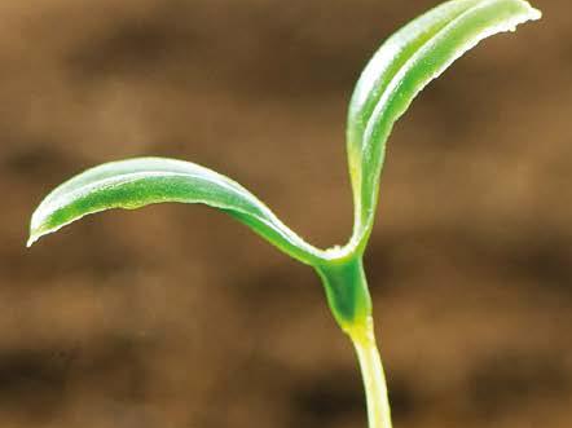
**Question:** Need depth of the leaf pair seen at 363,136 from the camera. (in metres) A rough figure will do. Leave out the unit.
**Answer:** 0.13

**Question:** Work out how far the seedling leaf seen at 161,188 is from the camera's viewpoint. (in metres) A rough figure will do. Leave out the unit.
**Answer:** 0.13

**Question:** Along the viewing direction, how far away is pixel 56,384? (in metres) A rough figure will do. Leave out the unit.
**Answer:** 0.24

